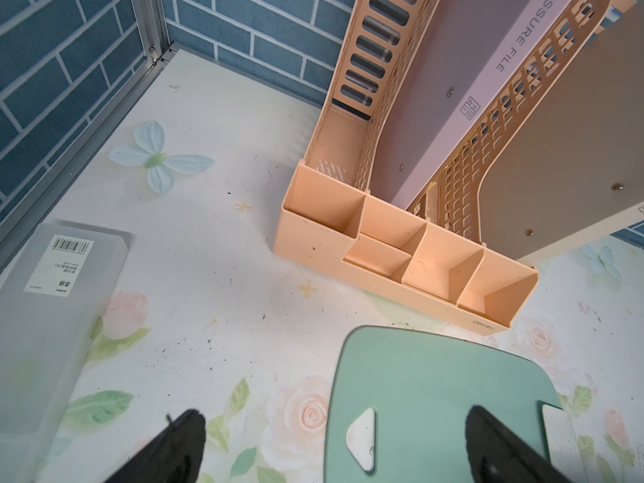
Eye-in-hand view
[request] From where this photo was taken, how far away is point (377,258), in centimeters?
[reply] 34 centimeters
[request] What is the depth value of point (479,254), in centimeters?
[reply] 32 centimeters
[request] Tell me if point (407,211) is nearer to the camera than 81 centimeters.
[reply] yes
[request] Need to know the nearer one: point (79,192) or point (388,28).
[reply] point (79,192)
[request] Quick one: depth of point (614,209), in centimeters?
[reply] 26 centimeters
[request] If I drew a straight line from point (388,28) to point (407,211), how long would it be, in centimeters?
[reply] 28 centimeters
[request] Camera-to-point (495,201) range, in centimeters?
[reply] 39 centimeters
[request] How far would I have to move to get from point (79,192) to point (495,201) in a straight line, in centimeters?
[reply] 54 centimeters
